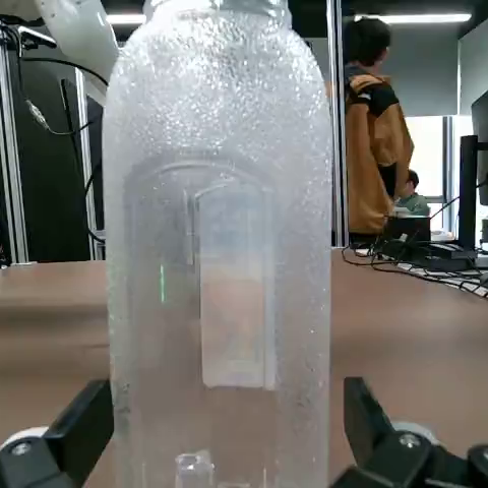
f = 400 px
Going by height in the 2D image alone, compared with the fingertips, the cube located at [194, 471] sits lower.
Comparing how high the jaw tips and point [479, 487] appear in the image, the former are higher.
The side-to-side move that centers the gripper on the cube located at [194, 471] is 1.1 cm left.
